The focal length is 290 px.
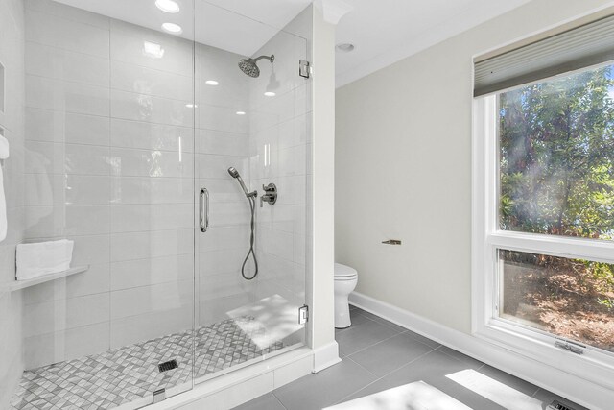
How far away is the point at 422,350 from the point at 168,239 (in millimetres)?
1998

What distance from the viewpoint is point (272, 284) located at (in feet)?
7.00

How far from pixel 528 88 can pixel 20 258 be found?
311 cm

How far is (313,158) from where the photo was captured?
2.01m

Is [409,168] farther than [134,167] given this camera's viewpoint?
Yes

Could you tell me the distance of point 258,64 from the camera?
2.05m

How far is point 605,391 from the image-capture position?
1.52 meters

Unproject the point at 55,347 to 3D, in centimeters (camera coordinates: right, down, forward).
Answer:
(-142, 80, 163)

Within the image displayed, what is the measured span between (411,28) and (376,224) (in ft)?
5.50

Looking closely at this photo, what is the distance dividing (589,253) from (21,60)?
3224 millimetres

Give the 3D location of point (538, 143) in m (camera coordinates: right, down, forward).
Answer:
(1.48, -0.39, 1.86)

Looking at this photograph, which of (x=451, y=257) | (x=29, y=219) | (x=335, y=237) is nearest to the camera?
(x=29, y=219)

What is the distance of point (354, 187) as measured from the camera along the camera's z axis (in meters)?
3.05

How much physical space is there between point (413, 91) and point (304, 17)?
3.54ft

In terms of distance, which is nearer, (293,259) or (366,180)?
(293,259)

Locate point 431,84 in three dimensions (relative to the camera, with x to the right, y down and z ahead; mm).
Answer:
(1002, -975, 2344)

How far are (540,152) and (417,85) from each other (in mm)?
1047

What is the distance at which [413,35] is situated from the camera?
2.38m

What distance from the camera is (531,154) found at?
188 cm

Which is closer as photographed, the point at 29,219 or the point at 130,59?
the point at 29,219

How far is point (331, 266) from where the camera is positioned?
2.11 meters

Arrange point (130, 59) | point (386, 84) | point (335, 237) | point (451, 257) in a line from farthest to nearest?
point (335, 237), point (386, 84), point (451, 257), point (130, 59)

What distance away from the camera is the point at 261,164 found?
210cm
